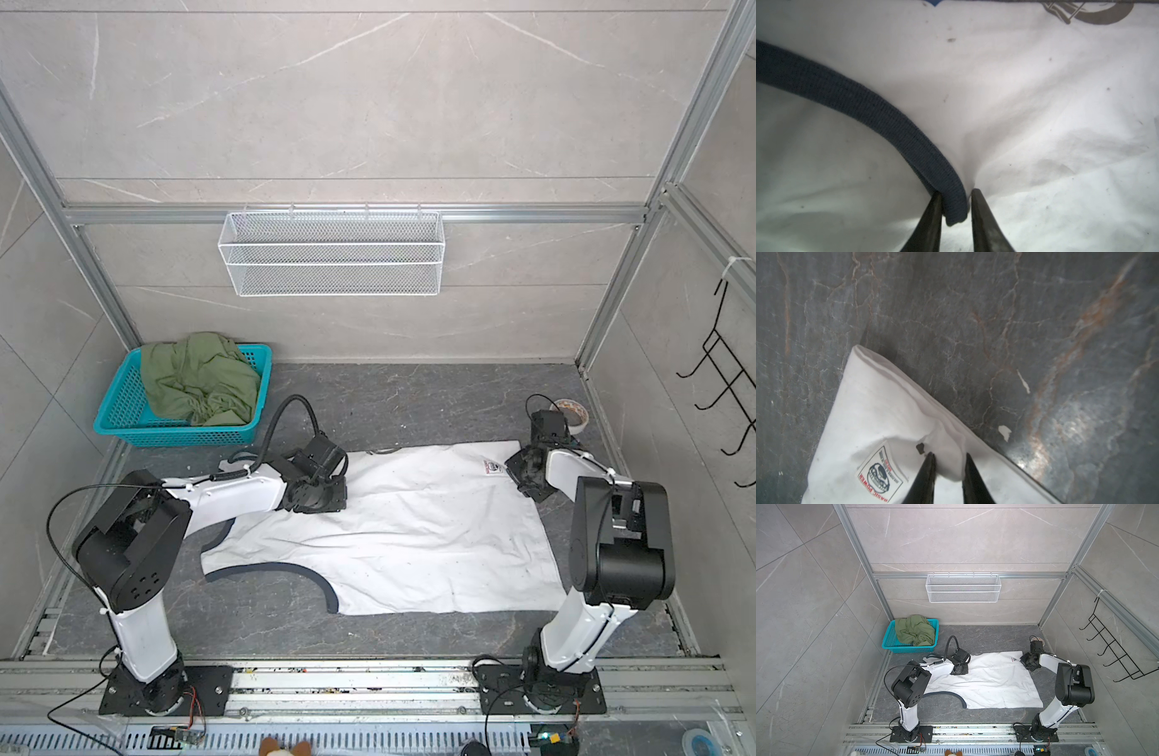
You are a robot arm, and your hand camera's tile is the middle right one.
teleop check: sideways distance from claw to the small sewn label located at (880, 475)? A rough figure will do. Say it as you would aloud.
Left: two inches.
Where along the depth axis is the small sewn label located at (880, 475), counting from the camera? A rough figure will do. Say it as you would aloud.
Five inches.
